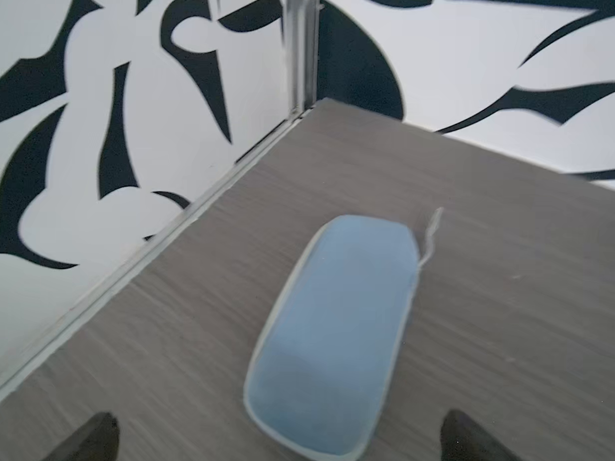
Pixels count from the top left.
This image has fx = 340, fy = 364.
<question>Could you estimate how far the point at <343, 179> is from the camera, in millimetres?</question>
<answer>The point at <343, 179> sits about 378 millimetres away.</answer>
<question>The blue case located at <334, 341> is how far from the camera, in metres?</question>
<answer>It's 0.208 metres away.</answer>
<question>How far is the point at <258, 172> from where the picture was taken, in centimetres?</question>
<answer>Around 38.1 centimetres.</answer>
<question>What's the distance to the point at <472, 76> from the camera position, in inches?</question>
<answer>That's 16.1 inches.</answer>
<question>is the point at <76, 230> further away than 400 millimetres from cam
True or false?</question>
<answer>false</answer>
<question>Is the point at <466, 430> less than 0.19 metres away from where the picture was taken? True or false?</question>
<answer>true</answer>
